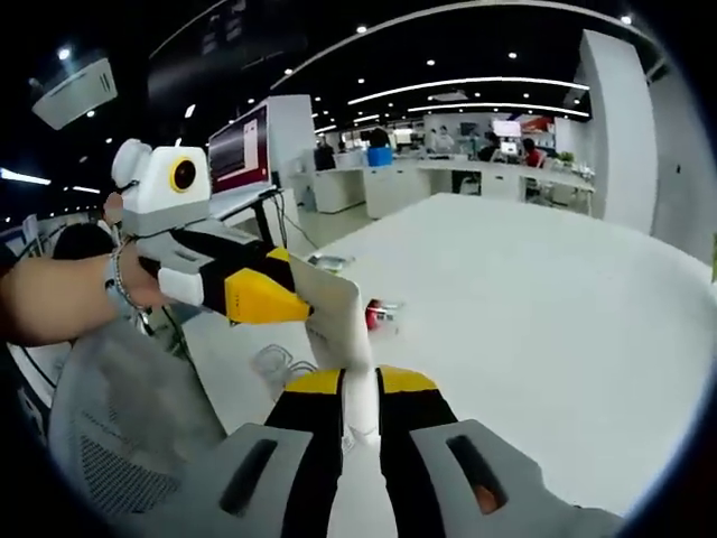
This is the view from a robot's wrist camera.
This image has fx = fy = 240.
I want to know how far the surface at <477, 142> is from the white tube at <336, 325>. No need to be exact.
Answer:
I get 597 centimetres.
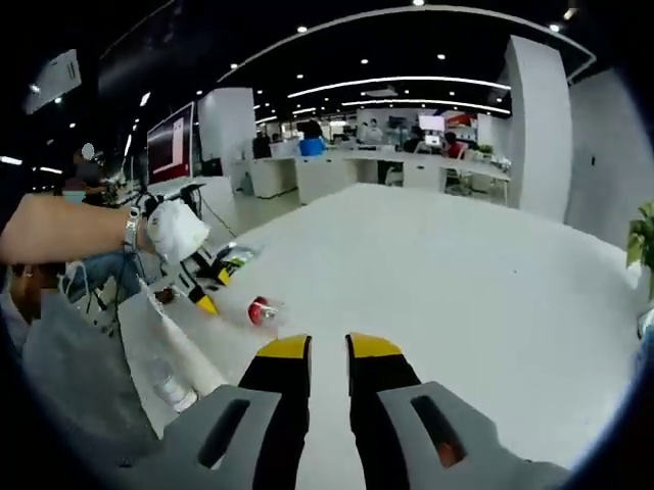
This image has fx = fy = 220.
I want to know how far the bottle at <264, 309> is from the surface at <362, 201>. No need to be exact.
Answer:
I get 63 centimetres.
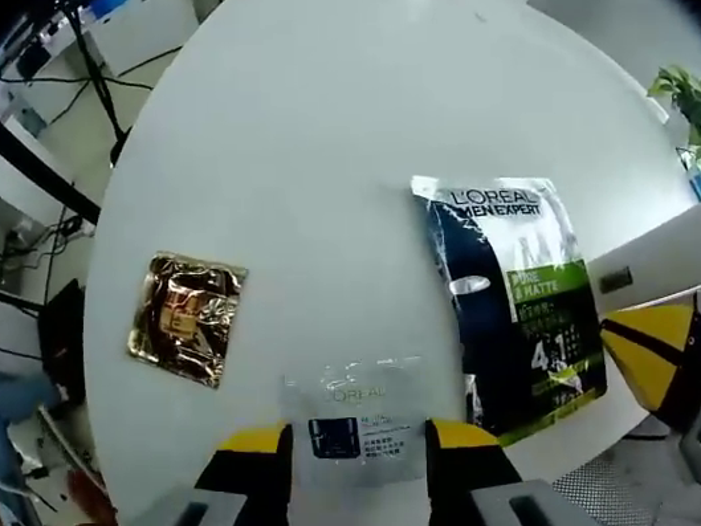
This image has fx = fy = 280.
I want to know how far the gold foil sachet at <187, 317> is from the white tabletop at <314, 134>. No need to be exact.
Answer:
I get 13 centimetres.
